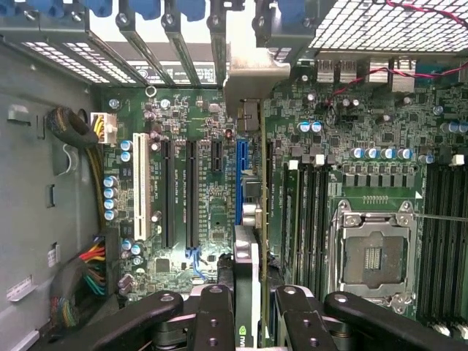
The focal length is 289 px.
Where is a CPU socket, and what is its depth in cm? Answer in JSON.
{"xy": [373, 255], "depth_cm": 24.9}
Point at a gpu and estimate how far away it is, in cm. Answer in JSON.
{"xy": [249, 255], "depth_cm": 13.3}
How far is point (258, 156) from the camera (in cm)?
23.9
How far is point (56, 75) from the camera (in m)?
0.185
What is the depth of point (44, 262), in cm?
17.6
